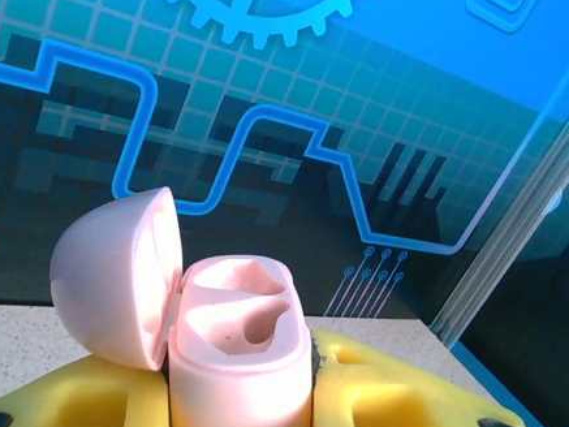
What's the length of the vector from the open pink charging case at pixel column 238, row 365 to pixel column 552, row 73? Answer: 823 mm
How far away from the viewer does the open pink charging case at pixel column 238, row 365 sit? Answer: 64 mm
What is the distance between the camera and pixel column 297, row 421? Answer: 68 mm
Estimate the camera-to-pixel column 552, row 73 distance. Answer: 753 mm
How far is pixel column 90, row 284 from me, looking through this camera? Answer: 64 mm
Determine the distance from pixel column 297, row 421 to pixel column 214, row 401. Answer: 12 mm
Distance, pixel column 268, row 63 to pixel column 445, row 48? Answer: 245 mm
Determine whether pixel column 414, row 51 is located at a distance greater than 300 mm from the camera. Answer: yes
